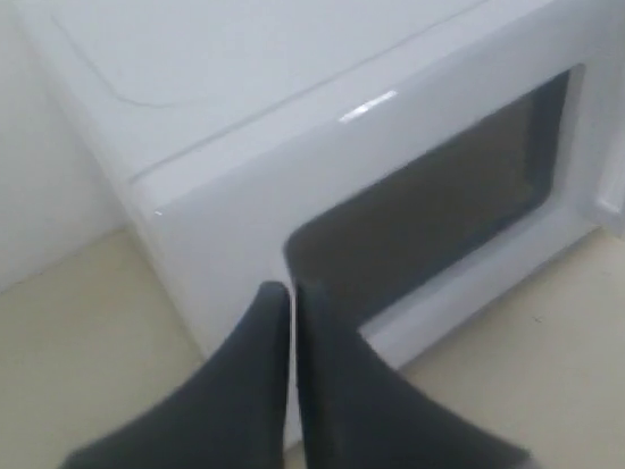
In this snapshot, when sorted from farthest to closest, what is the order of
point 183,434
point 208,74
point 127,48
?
point 127,48 → point 208,74 → point 183,434

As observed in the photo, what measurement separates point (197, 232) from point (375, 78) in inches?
4.40

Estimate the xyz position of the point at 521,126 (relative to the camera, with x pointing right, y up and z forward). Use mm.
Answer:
(124, 65, 336)

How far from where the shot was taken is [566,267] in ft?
1.63

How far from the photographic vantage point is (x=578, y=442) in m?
0.40

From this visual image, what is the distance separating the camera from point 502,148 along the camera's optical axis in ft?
1.12

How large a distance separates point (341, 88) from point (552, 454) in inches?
11.48

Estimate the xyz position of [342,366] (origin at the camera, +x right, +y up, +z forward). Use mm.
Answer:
(4, -18, 80)

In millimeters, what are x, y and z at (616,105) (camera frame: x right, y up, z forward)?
(191, 82, 356)

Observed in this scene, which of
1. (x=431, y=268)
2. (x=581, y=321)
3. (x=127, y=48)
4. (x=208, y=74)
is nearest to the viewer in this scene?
(x=208, y=74)

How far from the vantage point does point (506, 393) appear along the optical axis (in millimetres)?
428

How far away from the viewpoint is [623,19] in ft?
1.01

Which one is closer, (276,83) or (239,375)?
(239,375)

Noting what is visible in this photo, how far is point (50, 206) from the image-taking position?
21.69 inches

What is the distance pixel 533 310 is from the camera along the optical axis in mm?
471

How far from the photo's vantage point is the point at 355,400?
0.07m

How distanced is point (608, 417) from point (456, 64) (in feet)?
0.93

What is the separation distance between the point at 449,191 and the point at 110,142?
0.20 meters

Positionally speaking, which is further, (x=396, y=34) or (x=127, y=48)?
(x=127, y=48)

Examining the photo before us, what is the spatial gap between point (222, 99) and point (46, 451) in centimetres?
34.6

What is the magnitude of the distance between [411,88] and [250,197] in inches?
3.60

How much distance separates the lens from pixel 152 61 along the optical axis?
32.7cm

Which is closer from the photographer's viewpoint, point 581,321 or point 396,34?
point 396,34
